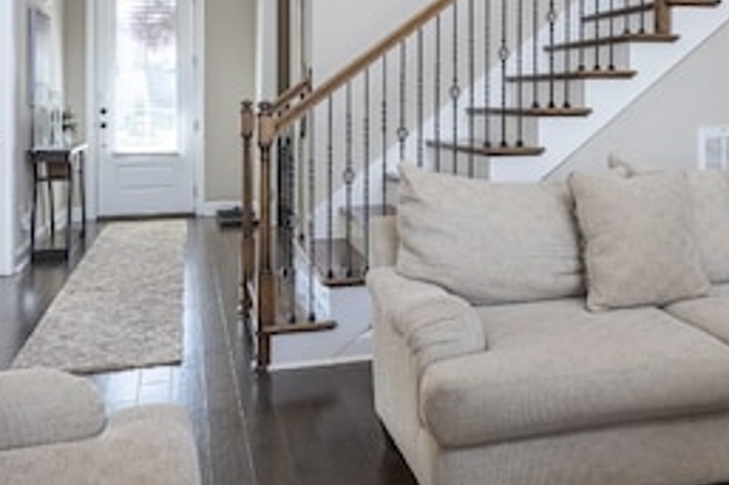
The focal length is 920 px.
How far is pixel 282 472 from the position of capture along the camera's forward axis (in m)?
3.17

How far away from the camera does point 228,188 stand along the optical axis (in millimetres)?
9555

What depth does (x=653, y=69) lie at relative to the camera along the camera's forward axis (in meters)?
4.55

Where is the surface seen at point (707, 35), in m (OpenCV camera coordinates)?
(1.82, -1.09, 4.60)

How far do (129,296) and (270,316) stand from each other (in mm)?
1766

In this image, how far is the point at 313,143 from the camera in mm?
5402

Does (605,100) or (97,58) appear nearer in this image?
(605,100)

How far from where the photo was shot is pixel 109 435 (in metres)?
2.14

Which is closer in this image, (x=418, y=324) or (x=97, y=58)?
(x=418, y=324)

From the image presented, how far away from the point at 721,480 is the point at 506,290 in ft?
2.85

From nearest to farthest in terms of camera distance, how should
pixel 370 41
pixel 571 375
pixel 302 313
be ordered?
pixel 571 375 → pixel 302 313 → pixel 370 41

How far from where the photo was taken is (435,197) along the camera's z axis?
10.1 feet

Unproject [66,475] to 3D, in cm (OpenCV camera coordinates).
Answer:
(-53, 41, 192)

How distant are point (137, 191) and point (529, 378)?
739 cm

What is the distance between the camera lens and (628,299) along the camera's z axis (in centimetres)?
297

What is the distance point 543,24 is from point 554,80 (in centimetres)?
86

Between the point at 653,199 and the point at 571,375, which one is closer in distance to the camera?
the point at 571,375

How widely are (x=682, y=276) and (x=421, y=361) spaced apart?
1014 millimetres

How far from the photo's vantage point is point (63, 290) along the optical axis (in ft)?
19.4

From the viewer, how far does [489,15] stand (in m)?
5.43

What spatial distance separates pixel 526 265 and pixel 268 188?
1.45m

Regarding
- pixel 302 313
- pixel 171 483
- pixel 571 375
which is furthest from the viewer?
pixel 302 313

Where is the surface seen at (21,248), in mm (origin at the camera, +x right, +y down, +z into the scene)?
(-2261, -14, 6846)
